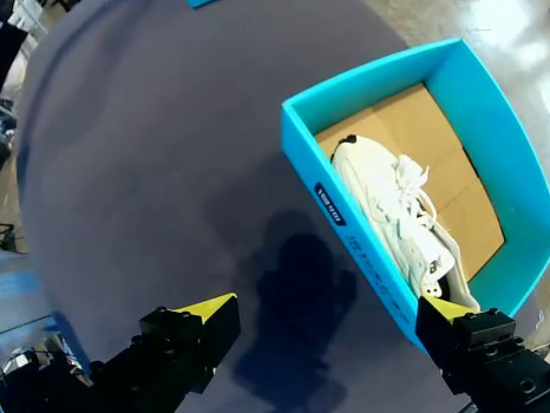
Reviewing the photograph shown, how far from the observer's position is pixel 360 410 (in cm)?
31.8

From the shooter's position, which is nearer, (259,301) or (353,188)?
(353,188)

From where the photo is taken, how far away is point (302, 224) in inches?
13.81

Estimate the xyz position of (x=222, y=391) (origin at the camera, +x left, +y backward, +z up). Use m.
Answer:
(0.109, -0.334, -0.309)

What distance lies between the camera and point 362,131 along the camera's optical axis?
35.3 centimetres

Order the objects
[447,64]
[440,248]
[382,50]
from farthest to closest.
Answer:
[382,50], [447,64], [440,248]

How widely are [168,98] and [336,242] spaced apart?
37.0 centimetres

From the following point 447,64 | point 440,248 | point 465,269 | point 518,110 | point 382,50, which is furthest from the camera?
point 518,110

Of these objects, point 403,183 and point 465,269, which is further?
point 465,269

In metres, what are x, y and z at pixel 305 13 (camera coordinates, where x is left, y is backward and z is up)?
(-0.035, -0.385, 0.384)

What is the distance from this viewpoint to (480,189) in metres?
0.334

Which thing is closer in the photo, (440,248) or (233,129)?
(440,248)

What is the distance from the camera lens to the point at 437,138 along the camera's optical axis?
0.345 meters

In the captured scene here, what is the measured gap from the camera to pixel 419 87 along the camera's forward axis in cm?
35.3

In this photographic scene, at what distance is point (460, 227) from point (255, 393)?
1.489 ft

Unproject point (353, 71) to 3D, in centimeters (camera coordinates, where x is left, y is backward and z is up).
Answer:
(-7.5, -22.2, 14.2)

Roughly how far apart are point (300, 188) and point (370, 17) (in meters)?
0.398

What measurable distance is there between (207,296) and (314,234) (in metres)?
0.188

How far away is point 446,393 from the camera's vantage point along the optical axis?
0.307 m

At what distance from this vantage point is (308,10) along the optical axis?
386 mm

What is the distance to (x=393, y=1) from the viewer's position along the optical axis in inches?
49.03

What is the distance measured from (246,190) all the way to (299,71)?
21.6cm

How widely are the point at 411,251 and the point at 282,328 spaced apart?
0.218 metres
